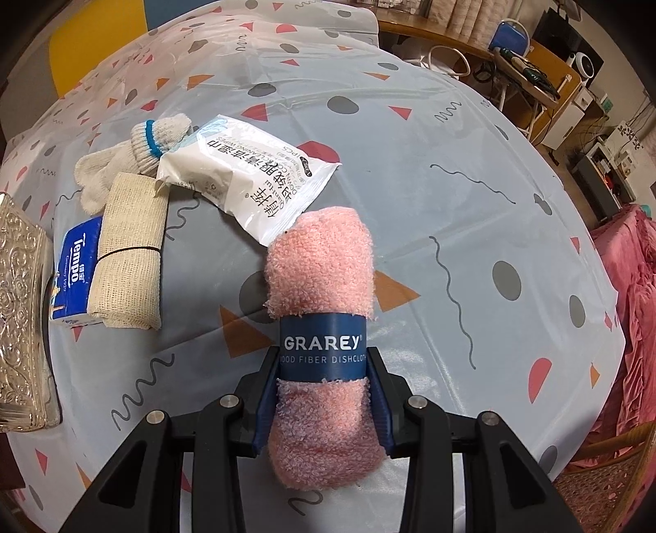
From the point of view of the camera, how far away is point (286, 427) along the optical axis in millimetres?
91

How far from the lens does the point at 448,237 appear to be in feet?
0.525

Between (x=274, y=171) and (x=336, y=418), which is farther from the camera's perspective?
(x=274, y=171)

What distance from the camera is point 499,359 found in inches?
5.19

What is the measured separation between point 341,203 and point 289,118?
111mm

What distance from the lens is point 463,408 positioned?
0.396 feet

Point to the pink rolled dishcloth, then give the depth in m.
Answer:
(320, 279), 0.105 m

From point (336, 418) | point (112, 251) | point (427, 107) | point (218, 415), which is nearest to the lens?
point (218, 415)

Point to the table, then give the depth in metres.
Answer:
[471,184], 0.181 metres

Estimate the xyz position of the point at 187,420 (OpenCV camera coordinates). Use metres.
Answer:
(-0.046, 0.046, 0.068)

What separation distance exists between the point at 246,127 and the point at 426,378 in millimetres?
202

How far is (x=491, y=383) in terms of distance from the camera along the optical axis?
4.98 inches

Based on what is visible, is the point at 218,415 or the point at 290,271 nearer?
the point at 218,415

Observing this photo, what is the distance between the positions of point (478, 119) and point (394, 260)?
266mm

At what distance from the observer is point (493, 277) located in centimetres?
15.2

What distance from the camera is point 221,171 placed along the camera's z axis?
5.02 inches

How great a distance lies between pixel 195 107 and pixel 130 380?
26.0 cm

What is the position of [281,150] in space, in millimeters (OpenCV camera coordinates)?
(-28, -93, 152)

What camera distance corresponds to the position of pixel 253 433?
0.066 metres
